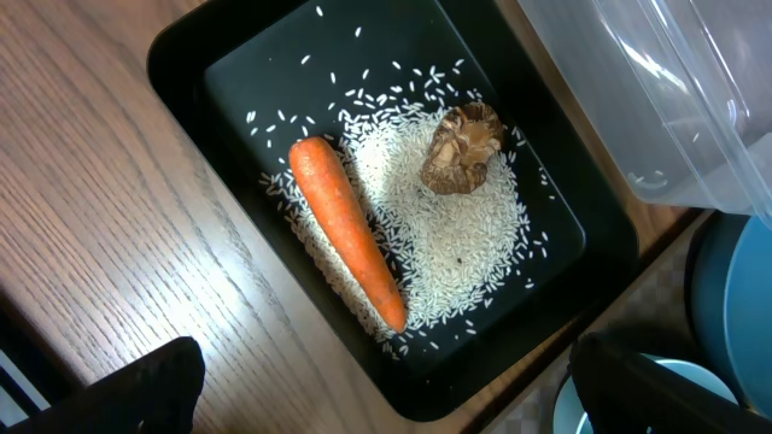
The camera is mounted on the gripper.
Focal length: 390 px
<question>Which direction along each gripper axis, and how far, to get the fingertips on the black tray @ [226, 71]?
[A] left 10 centimeters, then up 5 centimeters, then forward 19 centimeters [B] left 10 centimeters, then down 5 centimeters, then forward 19 centimeters [C] right 10 centimeters, then down 5 centimeters, then forward 19 centimeters [D] right 10 centimeters, then up 5 centimeters, then forward 19 centimeters</question>
<answer>[A] left 10 centimeters, then up 5 centimeters, then forward 19 centimeters</answer>
<question>Determine the left-right offset of the carrot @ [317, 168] from the fingertips.
[A] right 4 centimeters [B] left 4 centimeters</question>
<answer>[B] left 4 centimeters</answer>
<question>Estimate depth: the carrot.
[A] 34 centimeters [B] 23 centimeters [C] 51 centimeters</question>
<answer>[B] 23 centimeters</answer>
